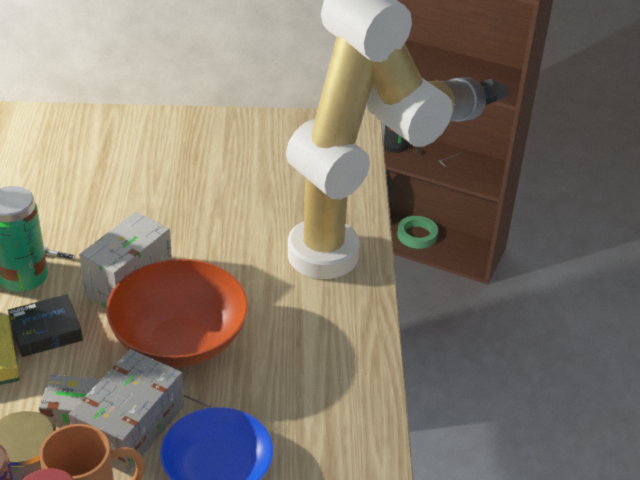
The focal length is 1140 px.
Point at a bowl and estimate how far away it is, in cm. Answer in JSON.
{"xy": [177, 311], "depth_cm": 156.9}
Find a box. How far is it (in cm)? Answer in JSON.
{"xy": [45, 325], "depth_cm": 151.4}
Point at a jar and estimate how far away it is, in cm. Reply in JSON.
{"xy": [20, 241], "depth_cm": 153.1}
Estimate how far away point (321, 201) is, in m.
1.57
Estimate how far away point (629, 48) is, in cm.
385.9
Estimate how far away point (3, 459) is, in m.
1.23
